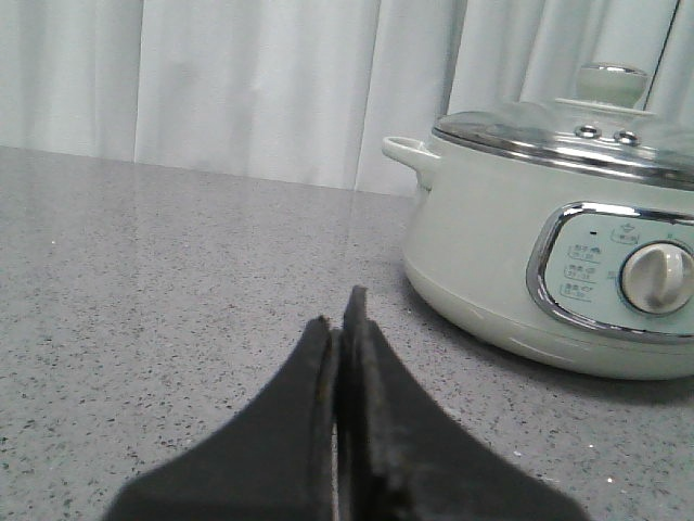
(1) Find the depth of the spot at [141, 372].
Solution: 11.2 in
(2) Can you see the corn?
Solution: No
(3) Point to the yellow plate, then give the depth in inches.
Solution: I can't find the yellow plate in this picture.
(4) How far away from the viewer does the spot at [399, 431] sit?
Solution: 2.9 in
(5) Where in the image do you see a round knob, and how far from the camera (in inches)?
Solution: [609, 84], 14.6 in
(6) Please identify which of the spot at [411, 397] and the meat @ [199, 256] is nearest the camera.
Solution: This photo doesn't show any meat.
